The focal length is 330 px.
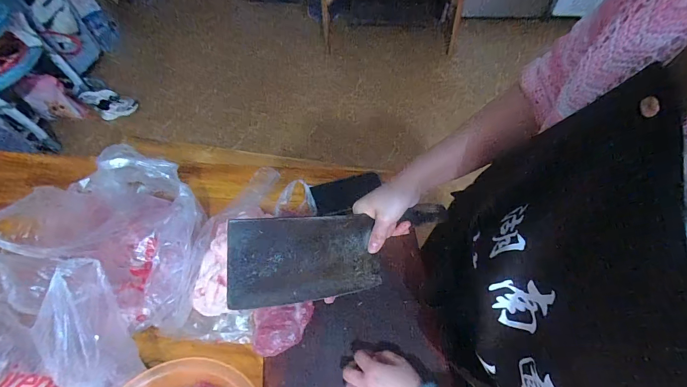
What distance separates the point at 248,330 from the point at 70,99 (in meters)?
1.747

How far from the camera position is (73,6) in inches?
65.30

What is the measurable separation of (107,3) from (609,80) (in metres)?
2.432

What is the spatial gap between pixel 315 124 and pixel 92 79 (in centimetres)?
117.6

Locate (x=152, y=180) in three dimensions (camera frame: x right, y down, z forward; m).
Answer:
(-0.303, -0.020, 0.526)

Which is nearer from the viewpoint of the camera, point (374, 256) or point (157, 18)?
point (374, 256)

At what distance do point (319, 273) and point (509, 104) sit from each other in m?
0.301

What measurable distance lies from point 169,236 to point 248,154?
583mm

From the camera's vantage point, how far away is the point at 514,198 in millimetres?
305

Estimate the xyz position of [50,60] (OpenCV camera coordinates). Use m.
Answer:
(-1.326, -0.603, 1.504)

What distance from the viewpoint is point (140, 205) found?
57.4 cm

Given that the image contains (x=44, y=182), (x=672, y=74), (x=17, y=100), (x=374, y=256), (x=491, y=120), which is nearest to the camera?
(x=672, y=74)

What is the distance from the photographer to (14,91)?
1.422 m

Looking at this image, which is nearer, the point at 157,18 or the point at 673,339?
the point at 673,339

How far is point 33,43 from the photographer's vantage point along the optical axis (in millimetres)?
1413

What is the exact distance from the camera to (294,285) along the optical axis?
0.403 meters

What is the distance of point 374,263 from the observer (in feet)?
1.467

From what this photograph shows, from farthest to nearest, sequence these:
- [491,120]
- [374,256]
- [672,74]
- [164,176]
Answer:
[164,176] > [374,256] > [491,120] > [672,74]

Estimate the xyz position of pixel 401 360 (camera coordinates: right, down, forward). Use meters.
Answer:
(0.080, 0.229, 0.457)

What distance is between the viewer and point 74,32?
5.501 feet

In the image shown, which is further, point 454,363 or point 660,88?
point 454,363

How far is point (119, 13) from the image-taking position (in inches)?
75.76

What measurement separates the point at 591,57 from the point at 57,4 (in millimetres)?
2176
